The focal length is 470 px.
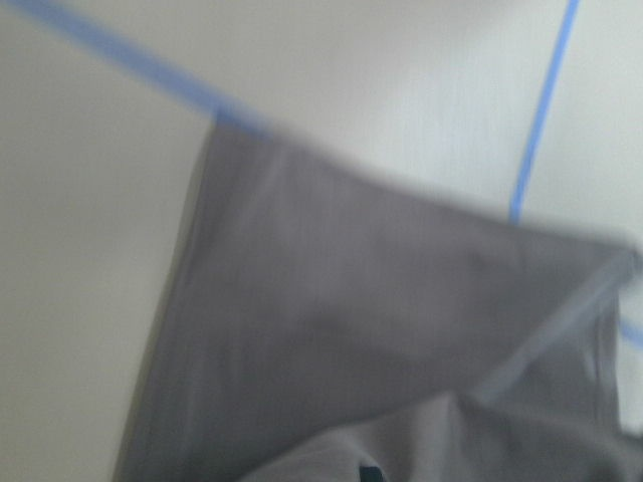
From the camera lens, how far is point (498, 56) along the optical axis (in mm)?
379

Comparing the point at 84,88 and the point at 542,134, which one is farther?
the point at 542,134

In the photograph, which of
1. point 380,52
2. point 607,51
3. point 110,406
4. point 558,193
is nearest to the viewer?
point 110,406

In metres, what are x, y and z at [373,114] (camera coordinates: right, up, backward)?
(0.037, 0.093, -0.337)

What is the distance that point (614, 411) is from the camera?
359 mm

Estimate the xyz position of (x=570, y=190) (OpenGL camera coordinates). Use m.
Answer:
(0.203, 0.044, -0.382)

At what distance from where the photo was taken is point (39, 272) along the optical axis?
26.0 cm

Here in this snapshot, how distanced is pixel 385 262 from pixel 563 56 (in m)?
0.251

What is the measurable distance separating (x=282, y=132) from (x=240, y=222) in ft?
0.227

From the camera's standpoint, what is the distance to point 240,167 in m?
0.301

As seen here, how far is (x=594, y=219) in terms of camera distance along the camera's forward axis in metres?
0.386

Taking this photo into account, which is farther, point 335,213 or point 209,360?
point 335,213

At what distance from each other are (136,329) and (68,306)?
0.038 metres

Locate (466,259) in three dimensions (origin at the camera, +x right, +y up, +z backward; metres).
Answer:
(0.106, -0.012, -0.342)

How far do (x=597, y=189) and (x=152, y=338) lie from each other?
0.365m

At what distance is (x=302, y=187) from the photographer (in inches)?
12.27

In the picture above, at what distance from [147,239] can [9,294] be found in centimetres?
7.7

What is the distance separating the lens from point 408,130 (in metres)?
0.344

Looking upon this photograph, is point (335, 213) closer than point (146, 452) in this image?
No

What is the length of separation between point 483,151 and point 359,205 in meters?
0.116

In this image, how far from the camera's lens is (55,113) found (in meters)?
0.273

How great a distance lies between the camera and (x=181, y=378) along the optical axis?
0.273 m

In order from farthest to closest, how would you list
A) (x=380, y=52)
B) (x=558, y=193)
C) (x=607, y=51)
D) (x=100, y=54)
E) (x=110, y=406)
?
(x=607, y=51), (x=558, y=193), (x=380, y=52), (x=100, y=54), (x=110, y=406)
